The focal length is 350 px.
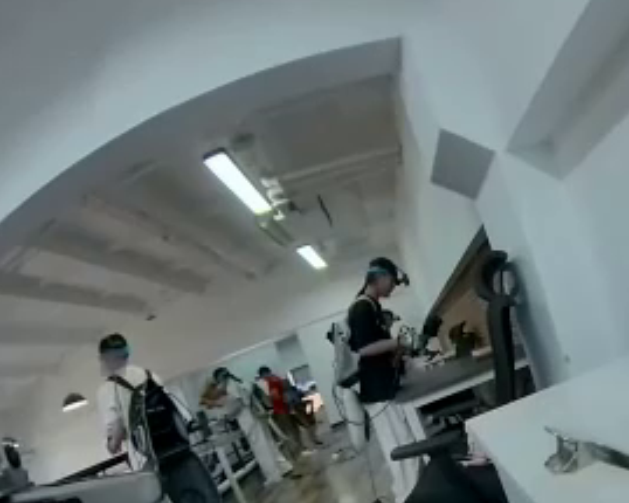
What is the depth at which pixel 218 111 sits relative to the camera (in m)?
1.772

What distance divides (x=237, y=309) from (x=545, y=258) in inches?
215.88

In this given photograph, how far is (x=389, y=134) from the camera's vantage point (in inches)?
152.12

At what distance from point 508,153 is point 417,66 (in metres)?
0.505

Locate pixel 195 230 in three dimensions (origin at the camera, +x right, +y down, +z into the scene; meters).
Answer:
(-1.649, -0.320, 5.401)

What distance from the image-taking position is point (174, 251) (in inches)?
226.67

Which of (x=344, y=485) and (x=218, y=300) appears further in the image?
(x=218, y=300)

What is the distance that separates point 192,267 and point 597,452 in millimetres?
6570

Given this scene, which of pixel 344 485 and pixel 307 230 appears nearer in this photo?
pixel 344 485

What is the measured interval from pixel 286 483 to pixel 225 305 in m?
3.067

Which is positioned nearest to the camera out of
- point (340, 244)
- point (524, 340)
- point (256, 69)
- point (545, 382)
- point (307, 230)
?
point (545, 382)

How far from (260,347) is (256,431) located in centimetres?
141.4

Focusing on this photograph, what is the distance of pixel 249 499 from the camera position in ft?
12.181

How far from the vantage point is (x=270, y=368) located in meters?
5.495

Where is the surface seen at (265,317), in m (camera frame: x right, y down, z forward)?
(-0.790, 0.991, 5.864)

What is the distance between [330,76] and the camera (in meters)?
1.689

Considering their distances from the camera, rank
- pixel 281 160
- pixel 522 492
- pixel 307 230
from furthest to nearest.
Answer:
pixel 307 230, pixel 281 160, pixel 522 492

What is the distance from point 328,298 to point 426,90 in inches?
181.09

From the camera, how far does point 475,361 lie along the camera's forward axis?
1963 mm

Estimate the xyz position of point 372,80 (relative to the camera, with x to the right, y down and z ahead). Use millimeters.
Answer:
(406, -1486, 3145)

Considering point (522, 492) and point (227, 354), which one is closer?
point (522, 492)

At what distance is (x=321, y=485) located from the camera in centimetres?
318.7

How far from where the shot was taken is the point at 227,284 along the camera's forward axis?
20.390 feet
